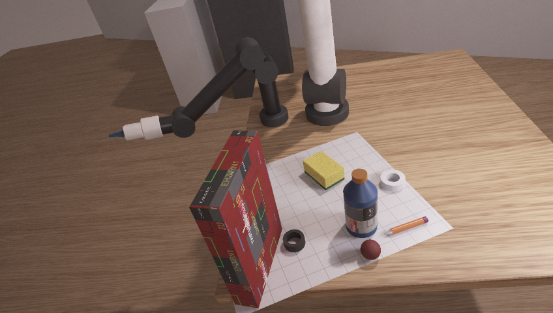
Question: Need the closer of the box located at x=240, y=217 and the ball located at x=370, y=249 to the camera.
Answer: That's the box.

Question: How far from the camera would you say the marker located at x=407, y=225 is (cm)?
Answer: About 74.4 cm.

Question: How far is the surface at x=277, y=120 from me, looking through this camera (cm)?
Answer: It's roughly 113.0 cm from the lens.

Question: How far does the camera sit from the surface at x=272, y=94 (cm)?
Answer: Estimated at 109.5 cm.

